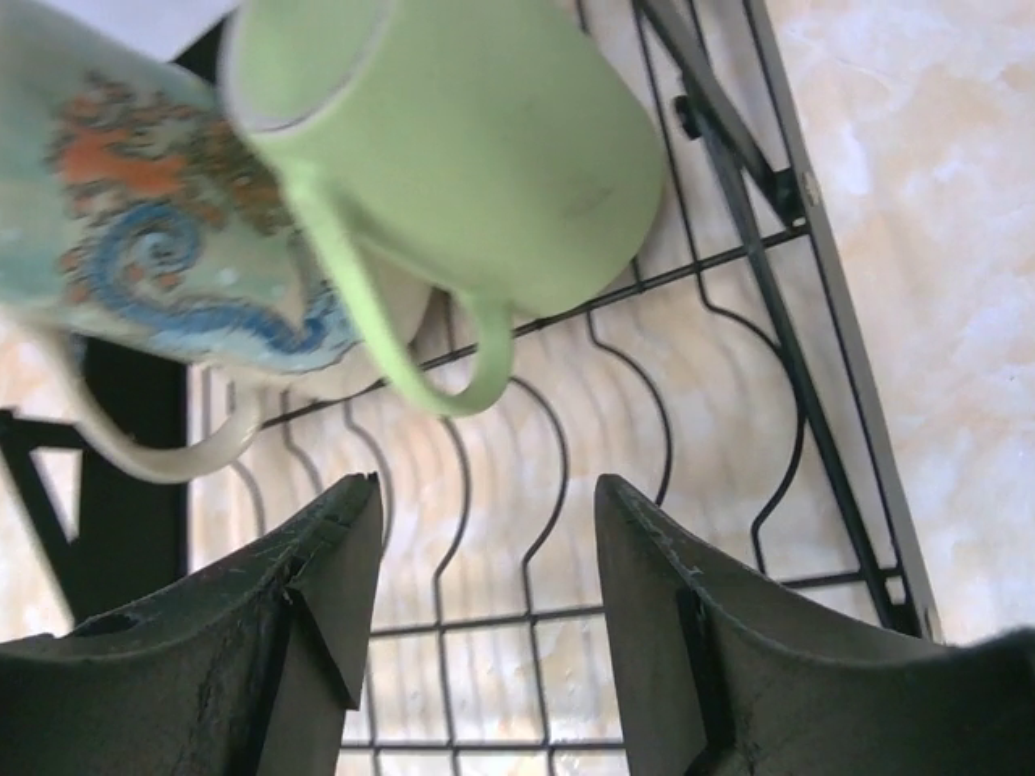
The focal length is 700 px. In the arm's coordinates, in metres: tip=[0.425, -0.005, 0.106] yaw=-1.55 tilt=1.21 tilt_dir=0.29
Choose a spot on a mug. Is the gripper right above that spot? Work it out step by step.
Mug: at (442, 117)
Spot straight below the gripper: (650, 516)
Gap right in the picture ≈ 0.003 m
Gap up in the picture ≈ 0.078 m
Picture right, in the arm's axes = (cos(yaw), sin(yaw)) = (cos(-1.55), sin(-1.55)) = (0.021, -1.000)
Picture up, in the arm's axes = (-sin(yaw), cos(yaw)) = (1.000, 0.021)
Move = gap right * picture right + gap up * picture up = 0.003 * (0.021, -1.000) + 0.078 * (1.000, 0.021) = (0.078, -0.001) m
Goal = tip + move = (0.425, -0.005) + (0.078, -0.001) = (0.503, -0.006) m
Distance to move = sqrt(0.078^2 + (-0.001)^2) = 0.078 m
Lined up (within 0.02 m)? 0.078 >= 0.02, so no
